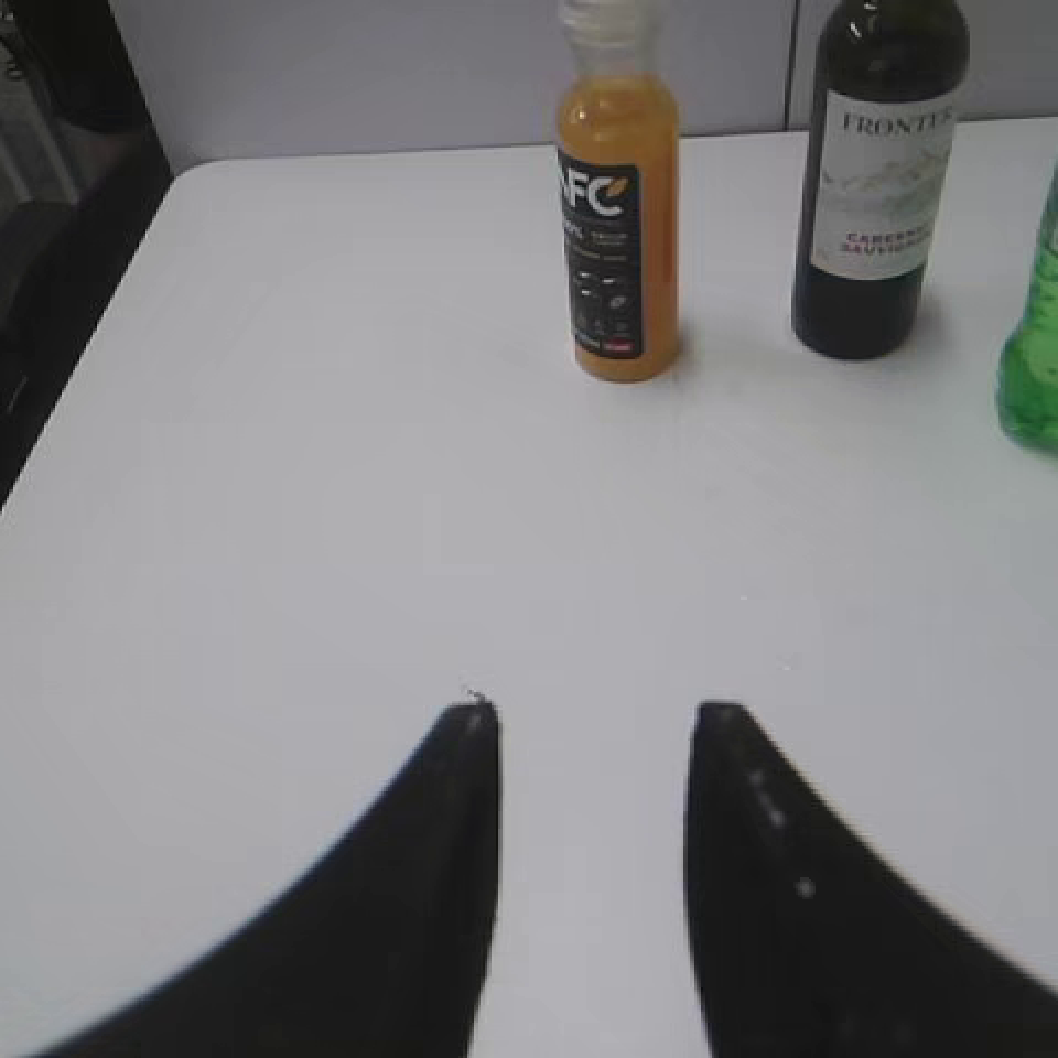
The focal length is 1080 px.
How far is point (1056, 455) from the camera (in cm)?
48.4
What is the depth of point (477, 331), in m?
0.57
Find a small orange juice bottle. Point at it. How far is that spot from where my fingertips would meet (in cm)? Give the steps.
Where the fingertips would meet: pixel (590, 790), depth ≈ 12.0 cm
Small orange juice bottle: pixel (620, 109), depth ≈ 43.0 cm
Forward = object depth - fingertip depth = 43.0 - 12.0 = 31.0 cm
Right of the fingertips ≈ 1.7 cm
Down from the fingertips ≈ -18.7 cm
Distance = √(forward² + right² + down²) = √(31.0² + 1.7² + (-18.7)²) = 36.2 cm
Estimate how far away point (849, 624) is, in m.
0.42
